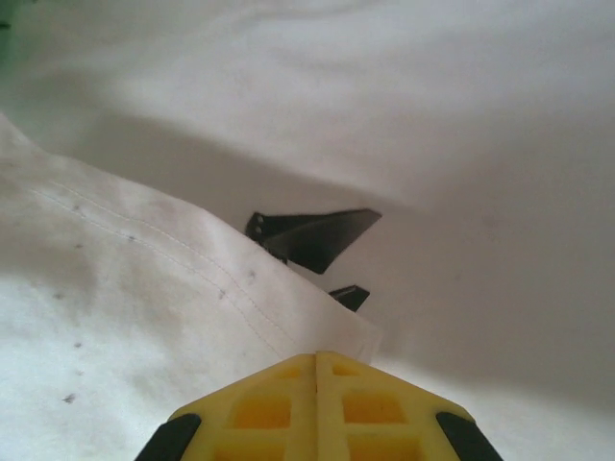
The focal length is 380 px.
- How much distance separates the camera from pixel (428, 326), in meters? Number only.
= 0.140
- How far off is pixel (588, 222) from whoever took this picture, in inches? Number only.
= 5.2
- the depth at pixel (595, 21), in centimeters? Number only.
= 14.4
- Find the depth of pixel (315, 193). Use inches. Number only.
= 6.5
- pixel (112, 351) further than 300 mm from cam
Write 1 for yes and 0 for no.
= 0
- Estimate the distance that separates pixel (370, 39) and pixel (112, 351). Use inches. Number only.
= 7.0
